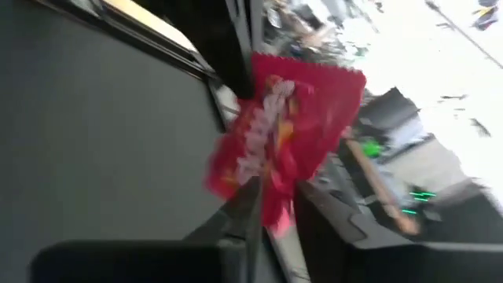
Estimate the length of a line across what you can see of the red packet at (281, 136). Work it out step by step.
Real size ≈ 4.4 cm
Endpoints: (236, 118), (325, 154)
Size in the image = √((325 - 236)² + (154 - 118)²) = 96 px
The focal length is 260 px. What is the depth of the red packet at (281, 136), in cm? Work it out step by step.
Distance from the camera = focal length × real size / size in the image = 260 × 4.4 / 96 = 11.9 cm
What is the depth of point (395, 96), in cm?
292.6
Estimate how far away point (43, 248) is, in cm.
23.9
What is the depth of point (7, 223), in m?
0.230
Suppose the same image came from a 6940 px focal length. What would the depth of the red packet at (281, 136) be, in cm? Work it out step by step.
Distance from the camera = focal length × real size / size in the image = 6940 × 4.4 / 96 = 318.1 cm
